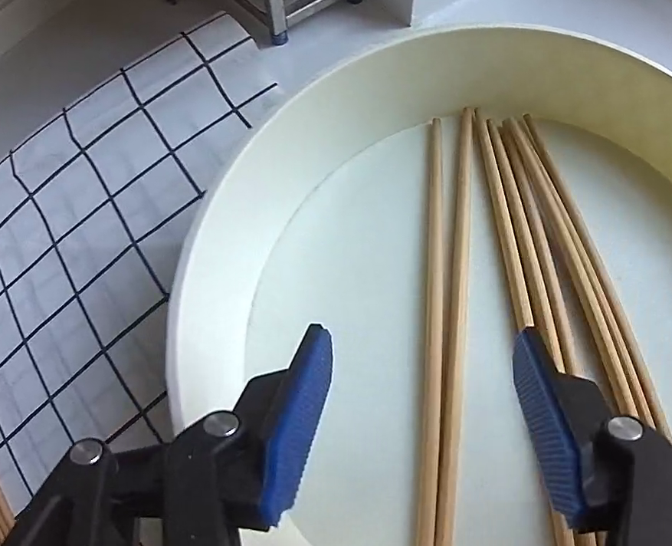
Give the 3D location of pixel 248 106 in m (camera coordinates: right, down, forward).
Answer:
(-0.057, -0.100, 0.275)

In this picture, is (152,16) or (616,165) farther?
(152,16)

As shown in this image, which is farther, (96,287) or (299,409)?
(96,287)

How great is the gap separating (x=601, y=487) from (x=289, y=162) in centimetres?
16.9

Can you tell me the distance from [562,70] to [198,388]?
0.22 meters

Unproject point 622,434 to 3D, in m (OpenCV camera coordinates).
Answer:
(0.047, 0.029, 0.066)

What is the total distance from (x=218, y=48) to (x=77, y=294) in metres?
0.17

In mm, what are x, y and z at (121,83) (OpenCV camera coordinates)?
(-140, -112, 257)

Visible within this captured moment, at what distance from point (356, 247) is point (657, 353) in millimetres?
154

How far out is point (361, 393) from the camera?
0.19 metres

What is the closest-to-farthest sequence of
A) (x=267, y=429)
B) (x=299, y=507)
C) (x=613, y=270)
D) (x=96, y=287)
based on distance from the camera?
(x=267, y=429)
(x=299, y=507)
(x=613, y=270)
(x=96, y=287)

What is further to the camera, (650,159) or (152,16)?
(152,16)

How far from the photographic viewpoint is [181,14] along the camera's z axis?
31.9 centimetres

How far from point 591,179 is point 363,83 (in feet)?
0.43

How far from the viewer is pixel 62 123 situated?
9.83 inches

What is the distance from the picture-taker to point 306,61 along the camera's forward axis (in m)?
0.29

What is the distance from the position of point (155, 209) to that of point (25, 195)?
97mm

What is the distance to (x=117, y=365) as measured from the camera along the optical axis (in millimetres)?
225

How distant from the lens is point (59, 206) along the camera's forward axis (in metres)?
0.26

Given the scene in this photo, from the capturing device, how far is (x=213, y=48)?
25.8 cm

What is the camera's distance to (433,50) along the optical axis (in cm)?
19.4

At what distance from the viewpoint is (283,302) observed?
0.677ft

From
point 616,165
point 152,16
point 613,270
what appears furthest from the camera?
point 152,16
